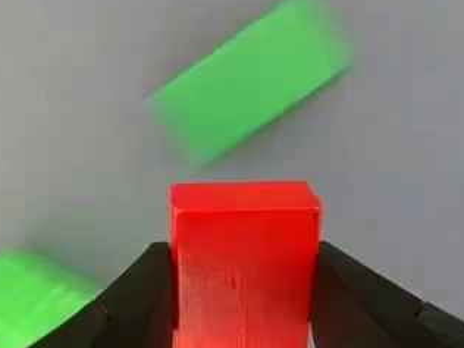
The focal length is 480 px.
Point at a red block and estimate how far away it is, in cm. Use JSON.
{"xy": [243, 298], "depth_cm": 9.1}
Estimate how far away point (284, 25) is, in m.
0.139
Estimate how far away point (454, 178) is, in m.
0.148
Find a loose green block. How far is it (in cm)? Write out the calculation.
Location: (251, 74)
Opposite edges: (226, 41), (278, 115)
Span in the image = √((278 - 226)² + (115 - 41)²) = 90 px
True span ≈ 2.7 cm
Distance = focal length · true span / span in the image = 480 · 2.7 / 90 = 14.4 cm
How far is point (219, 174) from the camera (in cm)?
17.3
